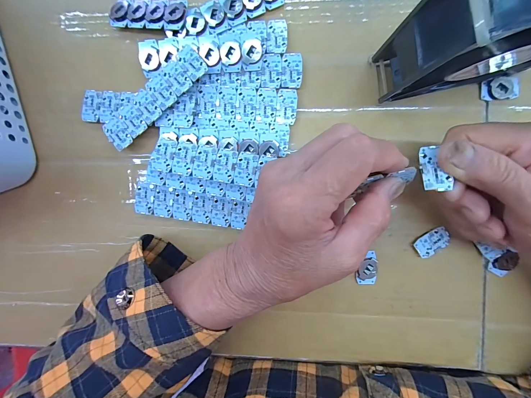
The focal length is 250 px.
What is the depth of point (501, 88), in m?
0.211
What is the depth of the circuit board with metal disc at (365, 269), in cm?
22.6
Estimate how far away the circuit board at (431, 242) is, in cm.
22.2
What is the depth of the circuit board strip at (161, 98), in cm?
22.3
